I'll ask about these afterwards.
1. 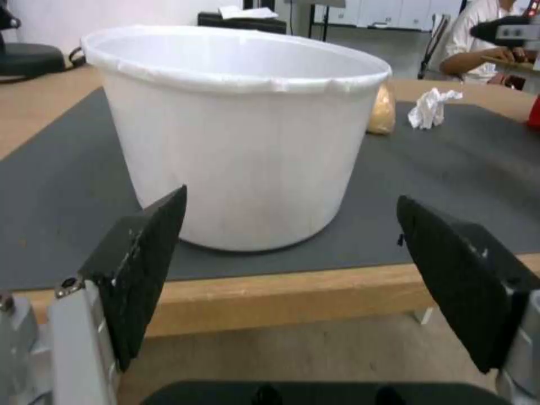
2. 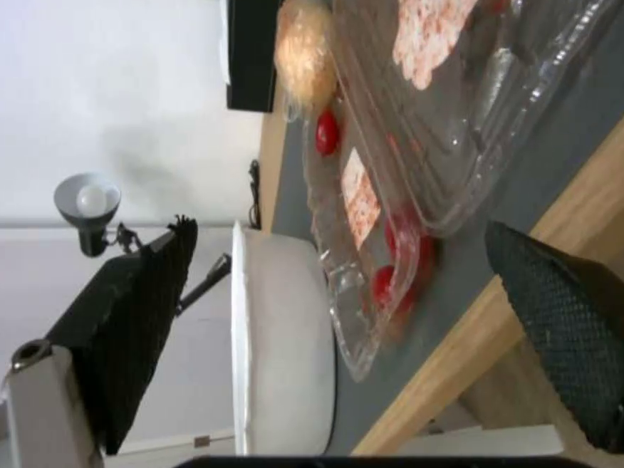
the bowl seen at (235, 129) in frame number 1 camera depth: 15.6 cm
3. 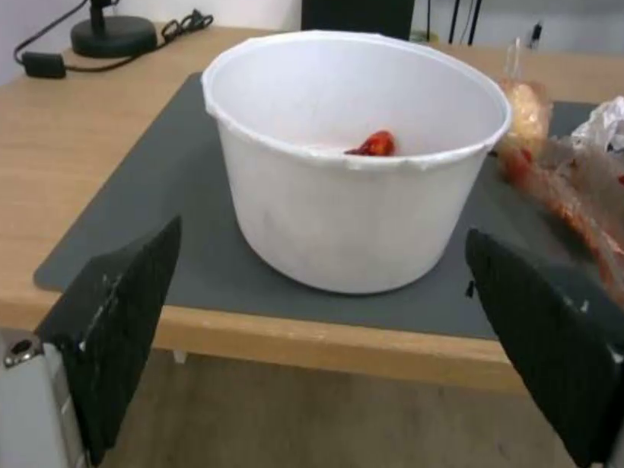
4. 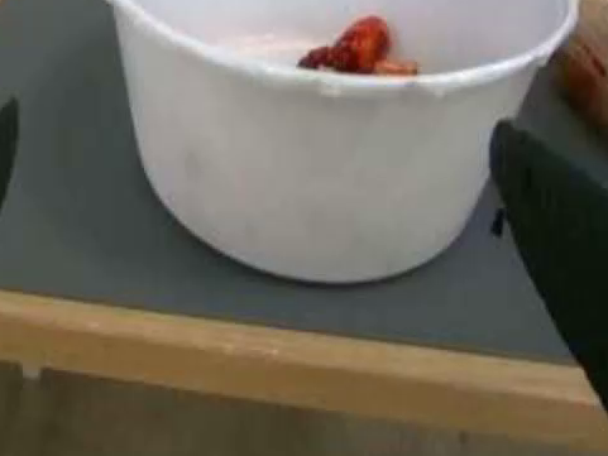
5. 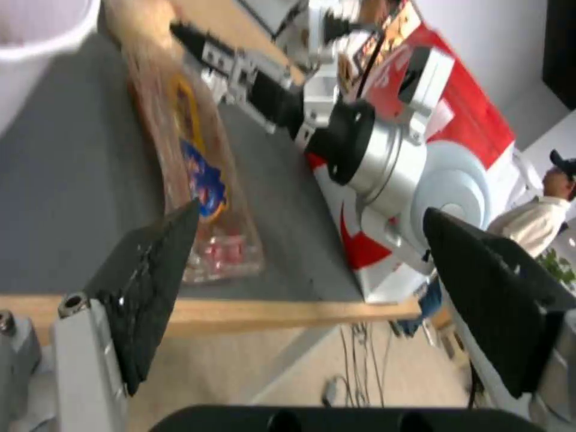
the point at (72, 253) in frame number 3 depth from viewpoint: 28.8 cm
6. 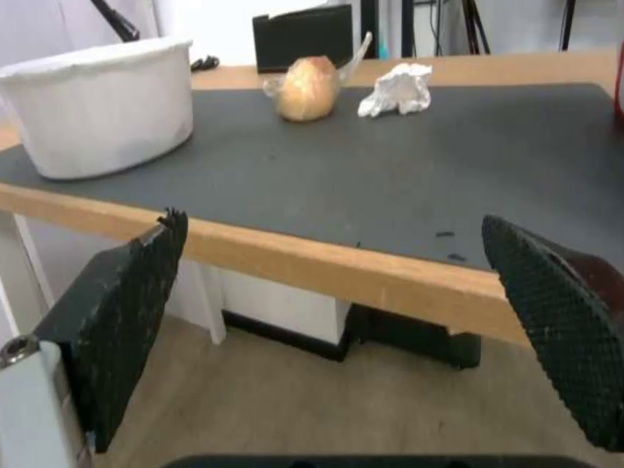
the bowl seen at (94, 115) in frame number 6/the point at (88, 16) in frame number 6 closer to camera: the bowl seen at (94, 115) in frame number 6
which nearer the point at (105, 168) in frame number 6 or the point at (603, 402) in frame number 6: the point at (603, 402) in frame number 6
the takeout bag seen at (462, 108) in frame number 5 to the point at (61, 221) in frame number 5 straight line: 43.6 cm
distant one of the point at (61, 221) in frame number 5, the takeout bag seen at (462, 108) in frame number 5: the takeout bag seen at (462, 108) in frame number 5
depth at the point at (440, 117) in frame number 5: 38.4 cm
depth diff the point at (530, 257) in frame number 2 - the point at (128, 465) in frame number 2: -86.0 cm
